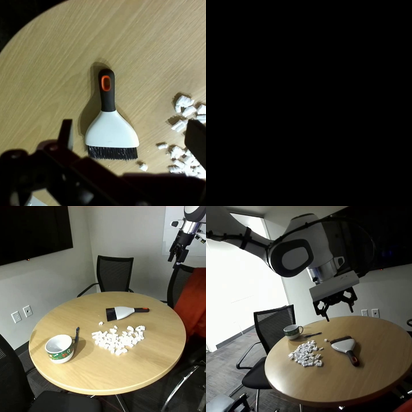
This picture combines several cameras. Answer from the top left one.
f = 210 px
The depth of the surface at 43,129 is sixty-one centimetres.
The additional distance from the camera to the surface at 63,94, beyond the surface at 108,41, is nine centimetres.
The surface at 119,88 sits fifty centimetres from the camera.
From where the picture was taken, the brush at 111,130 is about fifty-three centimetres away.
